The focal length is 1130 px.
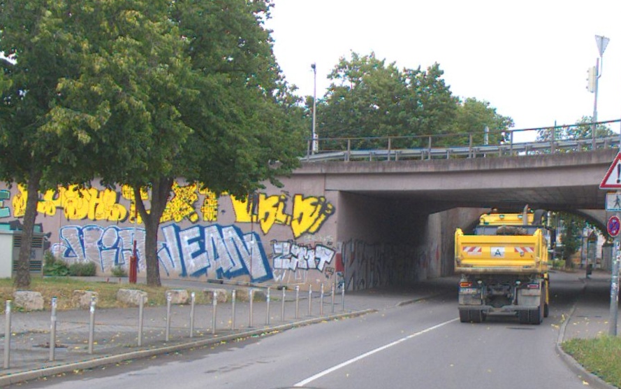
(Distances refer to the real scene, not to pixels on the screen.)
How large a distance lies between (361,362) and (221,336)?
18.5 ft

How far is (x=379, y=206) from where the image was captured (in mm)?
60099

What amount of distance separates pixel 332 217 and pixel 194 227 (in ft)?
23.5

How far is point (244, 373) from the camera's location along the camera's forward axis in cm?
1698

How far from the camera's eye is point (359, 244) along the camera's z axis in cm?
5504

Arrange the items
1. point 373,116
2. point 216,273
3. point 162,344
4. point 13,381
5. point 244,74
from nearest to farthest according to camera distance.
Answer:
point 13,381, point 162,344, point 244,74, point 216,273, point 373,116

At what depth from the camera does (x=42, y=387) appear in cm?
1441

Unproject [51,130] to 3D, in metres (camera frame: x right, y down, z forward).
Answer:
(-6.43, -1.51, 28.52)

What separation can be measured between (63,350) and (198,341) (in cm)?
434

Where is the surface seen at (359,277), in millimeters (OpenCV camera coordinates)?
(2411, 3885, 55341)

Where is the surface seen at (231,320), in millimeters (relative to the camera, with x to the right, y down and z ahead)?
(-2162, 3271, 30891)

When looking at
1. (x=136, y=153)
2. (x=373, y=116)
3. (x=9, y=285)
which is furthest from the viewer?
(x=373, y=116)

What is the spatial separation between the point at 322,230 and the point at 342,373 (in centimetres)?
3360

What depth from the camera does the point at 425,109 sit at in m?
79.0

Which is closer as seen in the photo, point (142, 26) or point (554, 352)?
point (554, 352)

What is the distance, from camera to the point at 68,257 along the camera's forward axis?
55.9 m

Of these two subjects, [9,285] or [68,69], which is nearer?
[68,69]

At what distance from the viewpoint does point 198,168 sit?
36886 mm

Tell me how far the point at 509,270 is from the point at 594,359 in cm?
1432

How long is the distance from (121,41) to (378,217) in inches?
1290

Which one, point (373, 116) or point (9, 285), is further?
point (373, 116)

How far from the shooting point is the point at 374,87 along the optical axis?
78964 millimetres

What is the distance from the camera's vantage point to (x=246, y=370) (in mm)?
17541
